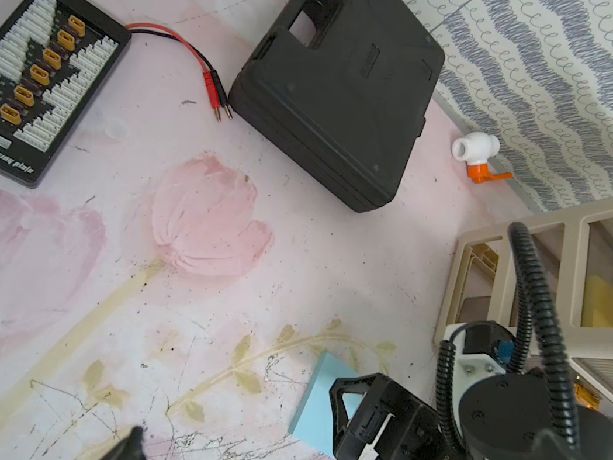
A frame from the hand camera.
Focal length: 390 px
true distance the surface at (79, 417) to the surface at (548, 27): 59.8 cm.
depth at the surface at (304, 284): 40.3 cm.
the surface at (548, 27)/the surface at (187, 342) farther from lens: The surface at (548, 27).
